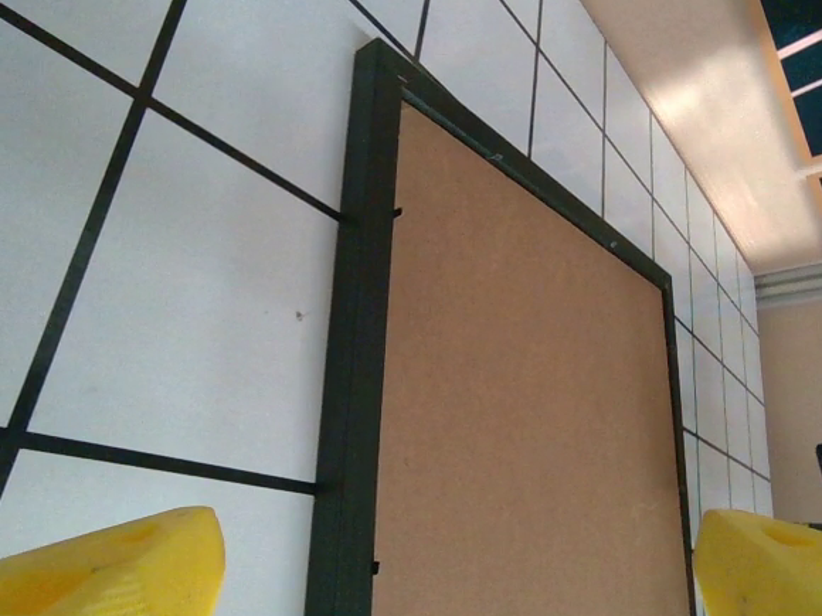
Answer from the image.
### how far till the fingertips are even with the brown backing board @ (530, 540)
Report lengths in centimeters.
That'd be 13.0 centimeters.

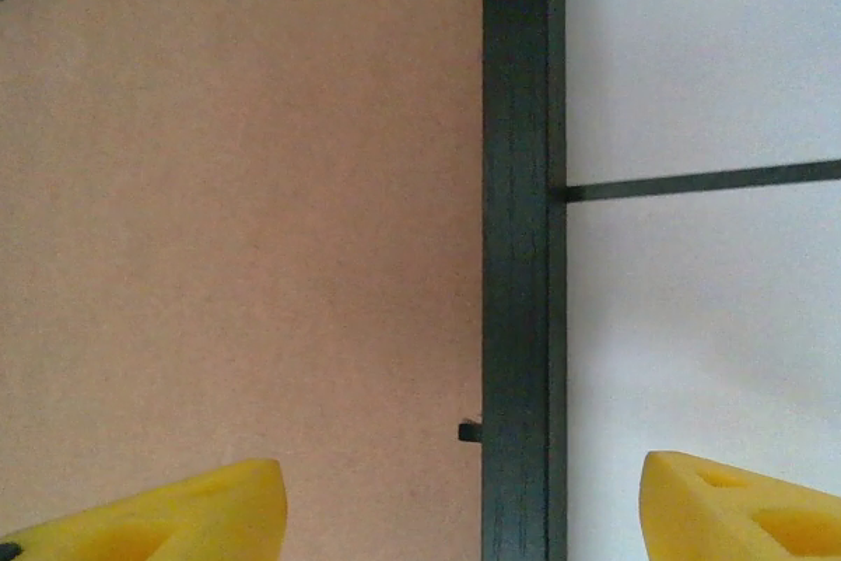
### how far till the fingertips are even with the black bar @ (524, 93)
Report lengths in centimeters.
That'd be 6.7 centimeters.

